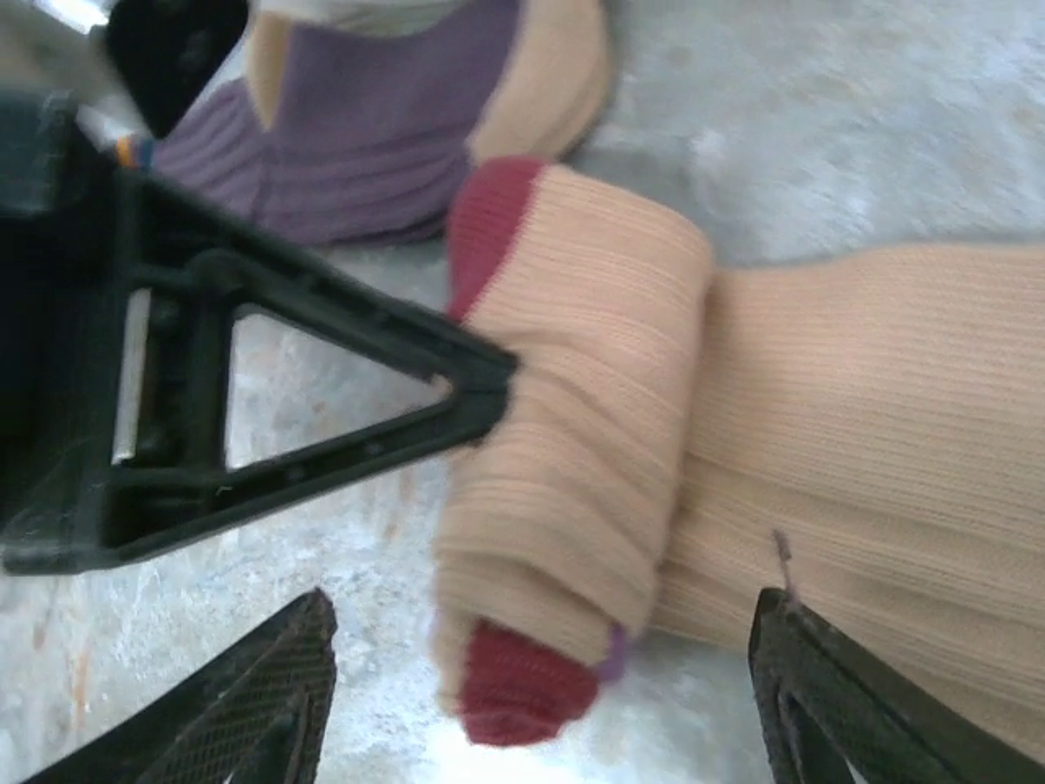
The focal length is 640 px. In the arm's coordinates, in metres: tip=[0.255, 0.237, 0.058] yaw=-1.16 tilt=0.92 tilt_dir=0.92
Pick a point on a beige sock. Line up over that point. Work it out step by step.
Beige sock: at (869, 415)
Spot straight below the gripper: (615, 622)
Offset right in the image: about 0.043 m
Offset up in the image: about 0.037 m
Image right, in the arm's axes = (cos(yaw), sin(yaw)) = (cos(-1.16), sin(-1.16)) = (0.399, -0.917)
Image up, in the arm's axes = (-sin(yaw), cos(yaw)) = (0.917, 0.399)
Move = offset right * image right + offset up * image up = 0.043 * (0.399, -0.917) + 0.037 * (0.917, 0.399) = (0.051, -0.025) m
New position = tip + move = (0.255, 0.237) + (0.051, -0.025) = (0.306, 0.212) m
Length of the move = sqrt(0.051^2 + (-0.025)^2) = 0.057 m
Lined up already (within 0.02 m)? 0.057 >= 0.02, so no
